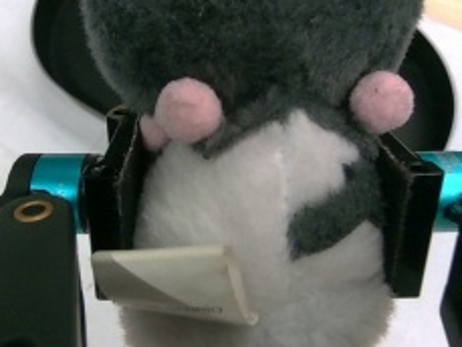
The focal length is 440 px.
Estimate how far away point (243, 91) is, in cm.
7.5
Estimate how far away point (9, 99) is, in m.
0.328
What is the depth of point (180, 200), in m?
0.081
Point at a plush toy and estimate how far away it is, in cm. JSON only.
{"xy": [253, 57], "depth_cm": 7.2}
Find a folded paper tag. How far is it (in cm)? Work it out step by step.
Position in the image: (172, 285)
Edges: (94, 268), (242, 287)
Apparent size = sqrt((242 - 94)^2 + (287 - 268)^2) = 149 px
Actual size: about 2.5 cm
Depth = focal length * actual size / apparent size = 440 * 2.5 / 149 = 7.4 cm
